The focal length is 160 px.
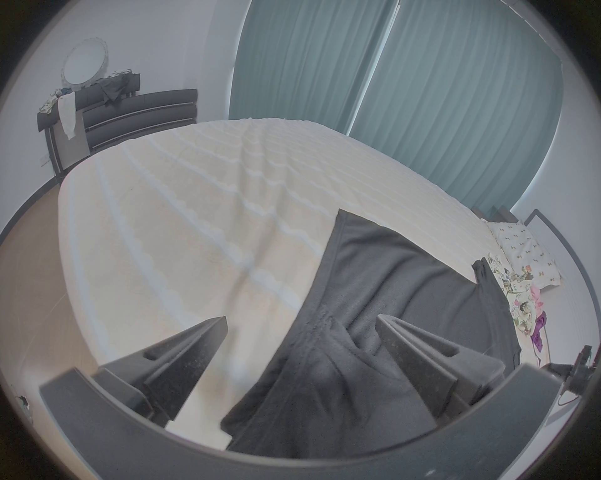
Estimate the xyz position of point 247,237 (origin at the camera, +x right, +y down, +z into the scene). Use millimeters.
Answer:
(-60, -3, 183)

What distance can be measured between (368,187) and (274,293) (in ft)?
1.23

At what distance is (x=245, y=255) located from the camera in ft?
0.55

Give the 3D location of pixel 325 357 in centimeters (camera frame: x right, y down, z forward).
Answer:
(2.0, 9.0, 10.7)

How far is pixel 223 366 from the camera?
9.5cm

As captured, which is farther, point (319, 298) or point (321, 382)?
point (319, 298)

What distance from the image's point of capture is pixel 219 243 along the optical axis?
16.8cm

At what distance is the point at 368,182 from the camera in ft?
1.41

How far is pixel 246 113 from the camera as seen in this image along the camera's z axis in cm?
157.7

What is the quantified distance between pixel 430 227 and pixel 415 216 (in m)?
0.06

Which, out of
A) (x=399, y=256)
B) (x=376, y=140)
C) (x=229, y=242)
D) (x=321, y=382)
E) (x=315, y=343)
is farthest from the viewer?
(x=376, y=140)

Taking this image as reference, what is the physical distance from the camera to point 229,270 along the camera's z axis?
0.493 ft

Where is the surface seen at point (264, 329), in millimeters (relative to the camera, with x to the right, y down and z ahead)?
(-29, 74, 123)

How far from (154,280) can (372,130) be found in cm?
165.6

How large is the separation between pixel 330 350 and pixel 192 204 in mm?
235

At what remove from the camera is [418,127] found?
98.8 cm

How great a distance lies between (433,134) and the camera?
95.8cm

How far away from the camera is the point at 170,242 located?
5.88 inches

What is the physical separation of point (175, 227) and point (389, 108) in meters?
1.65

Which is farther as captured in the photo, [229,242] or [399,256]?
[399,256]

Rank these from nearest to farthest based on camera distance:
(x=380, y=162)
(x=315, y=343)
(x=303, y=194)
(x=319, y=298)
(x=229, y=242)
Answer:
1. (x=315, y=343)
2. (x=319, y=298)
3. (x=229, y=242)
4. (x=303, y=194)
5. (x=380, y=162)

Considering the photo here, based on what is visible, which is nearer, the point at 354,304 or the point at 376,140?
the point at 354,304

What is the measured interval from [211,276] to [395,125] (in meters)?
1.64
